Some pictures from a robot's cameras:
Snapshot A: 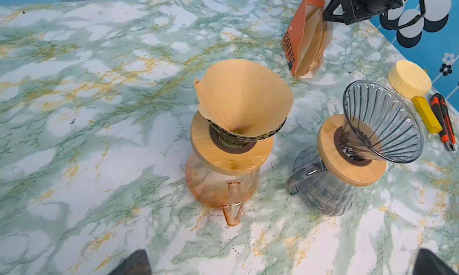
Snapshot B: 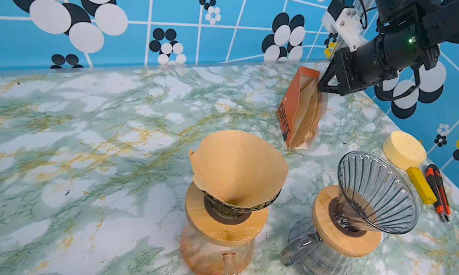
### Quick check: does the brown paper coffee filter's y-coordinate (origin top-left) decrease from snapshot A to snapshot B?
no

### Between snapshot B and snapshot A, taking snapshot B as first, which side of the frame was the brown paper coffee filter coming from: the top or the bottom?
the bottom

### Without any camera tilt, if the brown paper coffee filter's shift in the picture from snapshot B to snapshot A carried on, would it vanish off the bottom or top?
top

